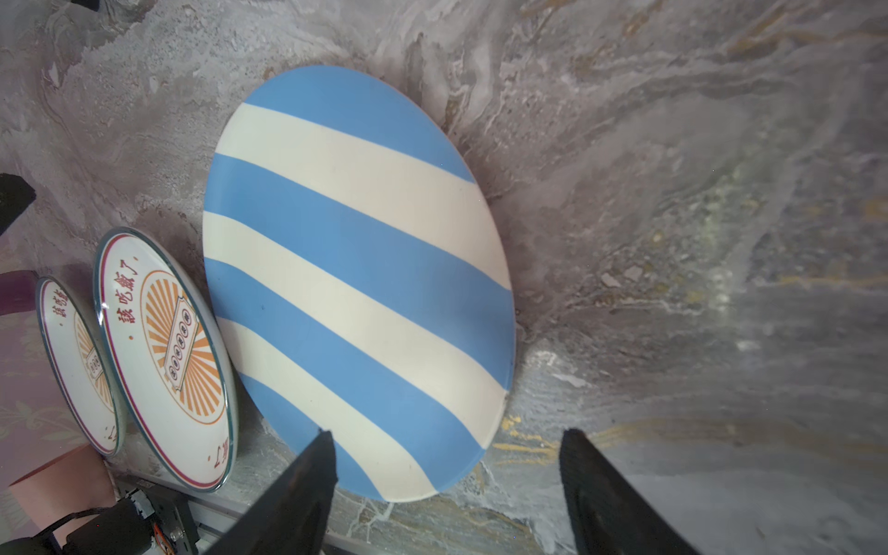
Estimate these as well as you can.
claw tip to the blue-and-white striped plate at (359, 272) distance: 8.7 cm
the white plate at (168, 357) sideways distance from gripper: Left: 24.1 cm
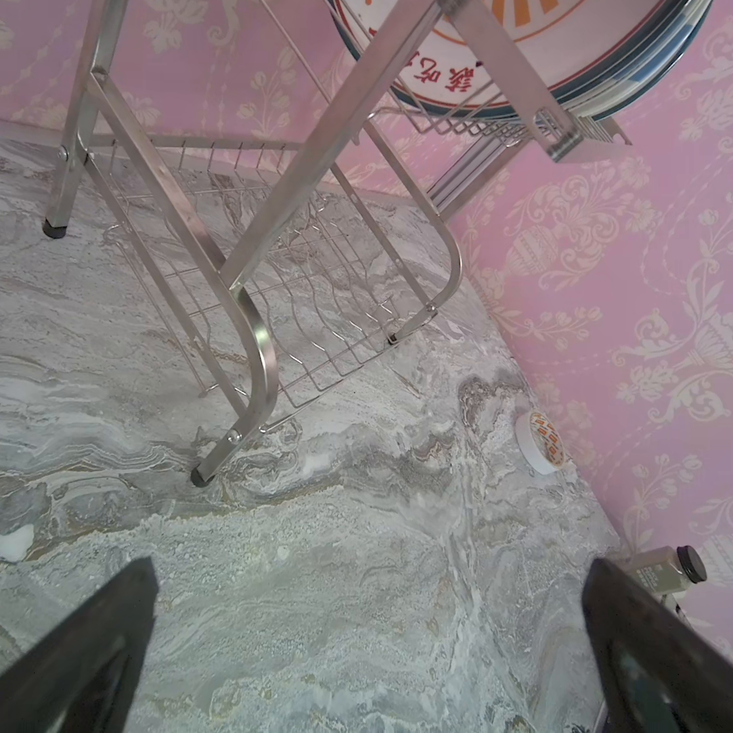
claw tip to the rack leg at (95, 61) distance: 31.6 cm
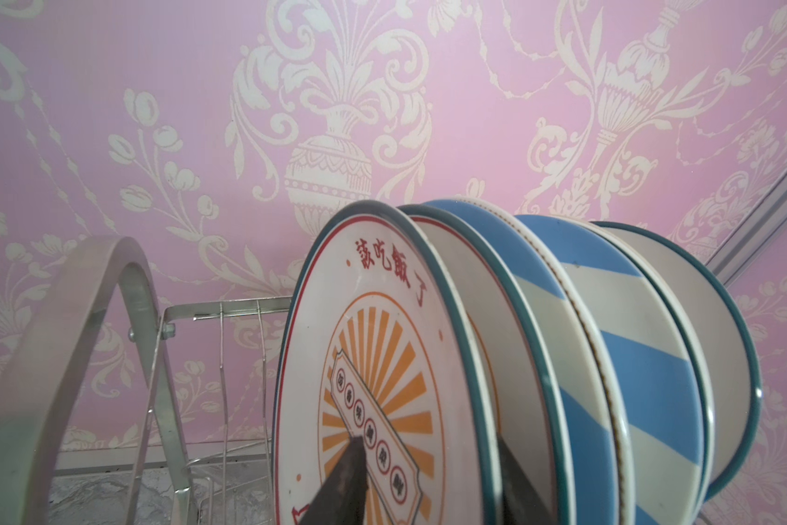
claw tip to the striped plate at (646, 344) distance: 11.2 cm
